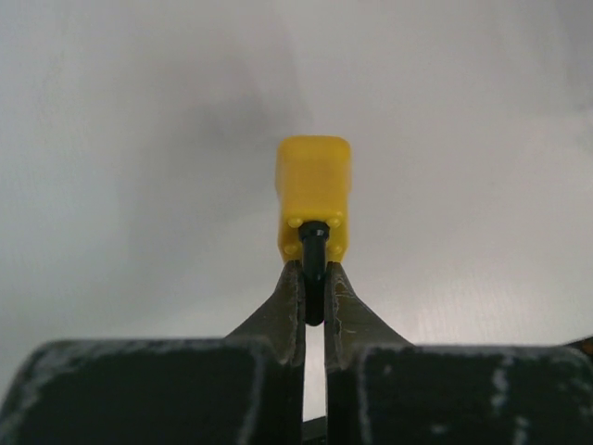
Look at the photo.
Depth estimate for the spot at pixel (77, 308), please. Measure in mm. 226
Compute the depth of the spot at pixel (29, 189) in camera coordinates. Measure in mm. 226
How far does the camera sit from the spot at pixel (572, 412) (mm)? 29
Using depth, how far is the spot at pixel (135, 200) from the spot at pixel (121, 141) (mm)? 34
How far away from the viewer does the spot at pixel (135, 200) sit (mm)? 227
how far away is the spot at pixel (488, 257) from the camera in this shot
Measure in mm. 232
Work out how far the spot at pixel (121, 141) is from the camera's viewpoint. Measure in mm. 227
